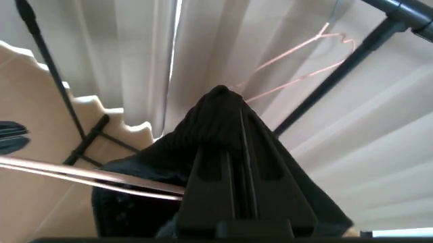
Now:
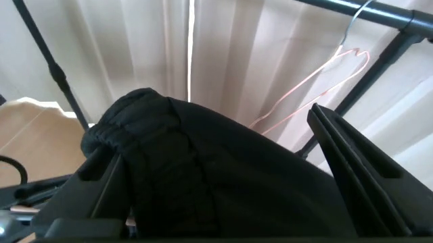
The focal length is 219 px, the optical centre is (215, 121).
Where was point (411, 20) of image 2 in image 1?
[399, 4]
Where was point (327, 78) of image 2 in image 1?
[312, 65]
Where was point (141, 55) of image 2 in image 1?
[125, 13]
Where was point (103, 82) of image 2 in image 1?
[81, 38]
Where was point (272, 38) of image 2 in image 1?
[264, 14]
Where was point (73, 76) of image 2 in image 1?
[48, 26]
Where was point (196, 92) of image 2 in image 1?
[180, 63]
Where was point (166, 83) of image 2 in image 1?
[150, 49]
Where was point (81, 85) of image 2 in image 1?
[57, 37]
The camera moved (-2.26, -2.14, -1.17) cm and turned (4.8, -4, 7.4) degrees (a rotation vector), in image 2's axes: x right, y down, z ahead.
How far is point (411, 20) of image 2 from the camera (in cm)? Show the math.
Match in image 1: (399, 4)
Lens distortion: small
Corrected for the turn = (399, 4) rotated by (-4.8, 4, -7.4) degrees = (401, -3)
Disparity in y = -3 - 20 = -23 px
Pixels from centre = -3 - 121 = -124 px
Depth = (focal length * move down - pixels from centre * move ahead) / disparity = (219 * (-2.14) - (-124) * (-1.17)) / (-23) = (-468.66 - 145.08) / (-23) = -613.74 / (-23) = 26.7 cm
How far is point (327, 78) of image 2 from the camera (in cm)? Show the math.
Match in image 1: (312, 65)
Lens distortion: small
Corrected for the turn = (312, 65) rotated by (-4.8, 4, -7.4) degrees = (322, 70)
Disparity in y = 70 - 78 = -8 px, too small to triangulate
Depth ≈ 62.6 cm
